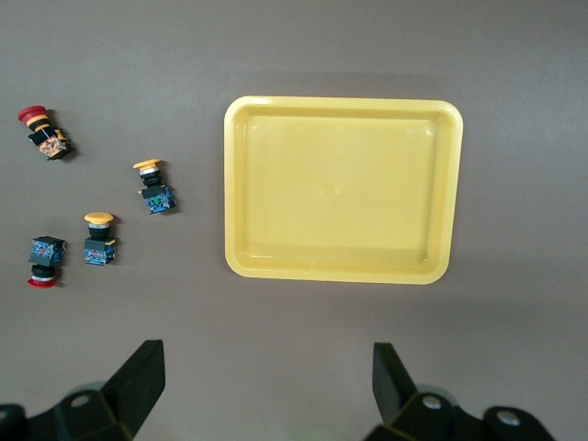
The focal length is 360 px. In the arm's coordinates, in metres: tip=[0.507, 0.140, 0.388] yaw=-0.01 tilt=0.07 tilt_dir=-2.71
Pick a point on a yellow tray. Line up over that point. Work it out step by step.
Yellow tray: pixel (342, 184)
Spot straight below the gripper: (303, 223)
Gap right in the image ≈ 0.058 m
Gap up in the image ≈ 0.060 m
Image right, in the arm's axes = (cos(yaw), sin(yaw)) = (cos(-0.01), sin(-0.01)) = (1.000, -0.010)
Image up, in the arm's axes = (-sin(yaw), cos(yaw)) = (0.010, 1.000)
Move = gap right × image right + gap up × image up = 0.058 × (1.000, -0.010) + 0.060 × (0.010, 1.000) = (0.059, 0.059) m
New position = tip + move = (0.507, 0.140) + (0.059, 0.059) = (0.566, 0.199) m
Length of the move = √(0.059² + 0.059²) = 0.083 m
Lined up before moving (within 0.02 m)? 0.083 ≥ 0.02, so no
